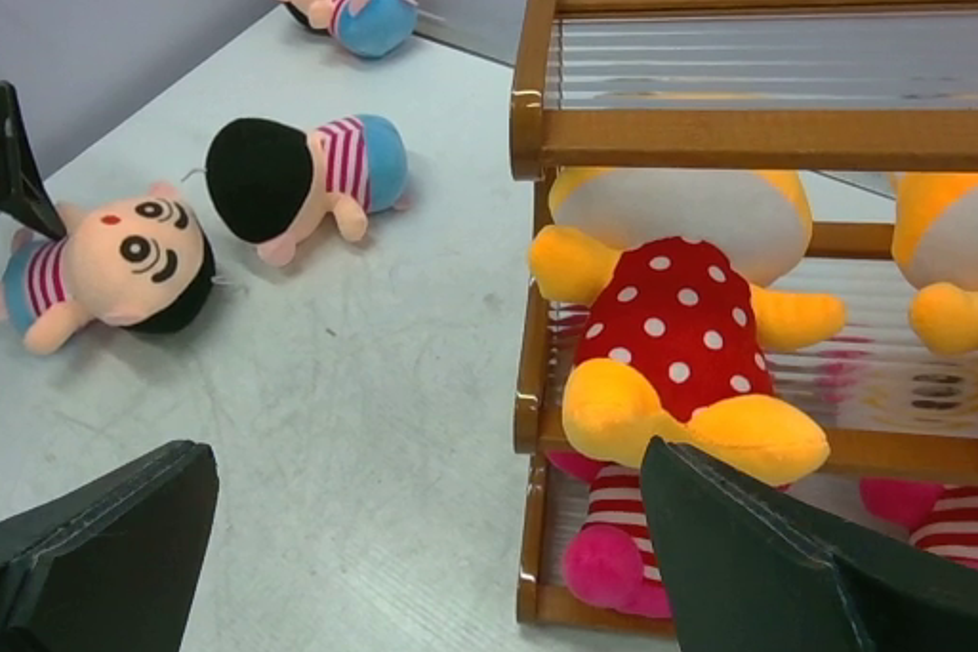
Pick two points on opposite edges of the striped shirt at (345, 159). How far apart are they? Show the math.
Real size ≈ 6.8 cm
Endpoints: (340, 118), (350, 196)
Apparent size = √((350 − 340)² + (196 − 118)²) = 79 px
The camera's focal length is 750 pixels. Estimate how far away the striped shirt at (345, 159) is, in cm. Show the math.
Distance = focal length × real size / apparent size = 750 × 6.8 / 79 = 64.6 cm
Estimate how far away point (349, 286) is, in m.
0.622
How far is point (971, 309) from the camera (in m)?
0.295
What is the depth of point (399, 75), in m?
0.783
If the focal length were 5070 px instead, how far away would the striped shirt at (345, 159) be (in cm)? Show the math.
Distance = focal length × real size / apparent size = 5070 × 6.8 / 79 = 436.4 cm
